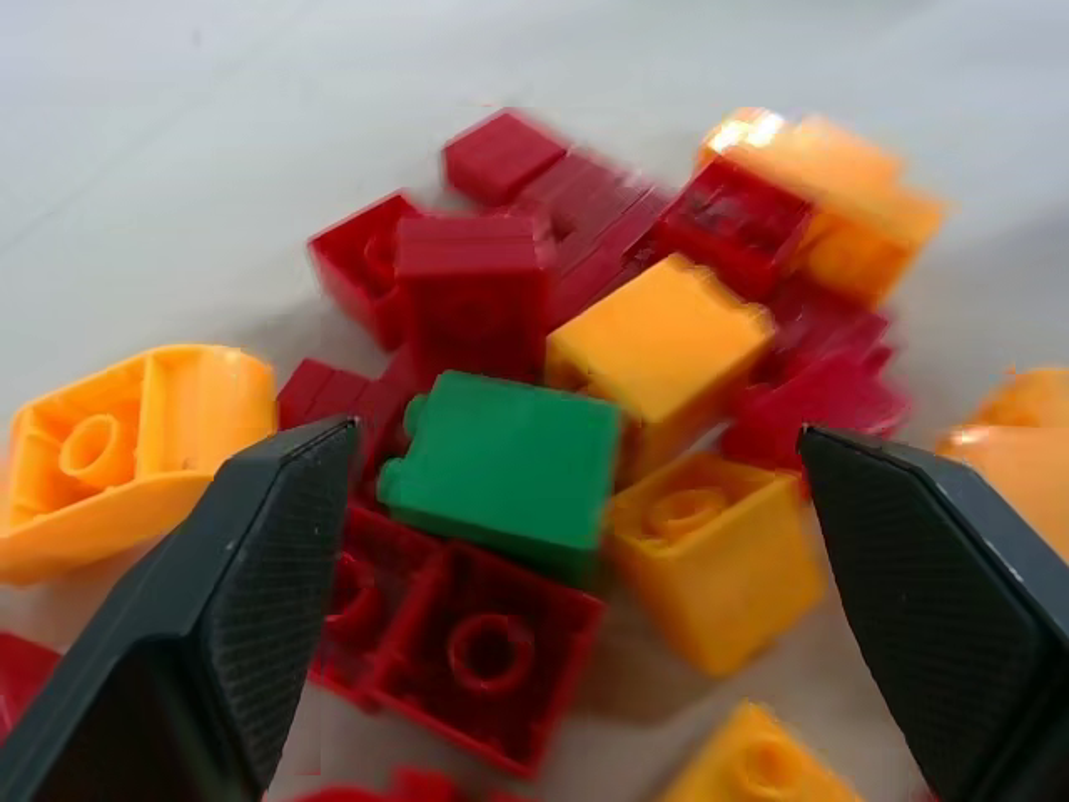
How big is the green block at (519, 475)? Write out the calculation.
True span ~ 3.6 cm
Opposite edges: (411, 448), (607, 497)
Span in the image = sqrt((607 - 411)**2 + (497 - 448)**2) = 202 px
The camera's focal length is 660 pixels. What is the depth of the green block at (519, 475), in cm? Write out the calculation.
Distance from the camera = focal length * true span / span in the image = 660 * 3.6 / 202 = 11.8 cm
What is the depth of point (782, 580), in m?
0.117
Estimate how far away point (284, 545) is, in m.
0.073
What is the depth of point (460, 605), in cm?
12.2
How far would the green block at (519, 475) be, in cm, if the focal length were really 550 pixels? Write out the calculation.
Distance from the camera = focal length * true span / span in the image = 550 * 3.6 / 202 = 9.8 cm
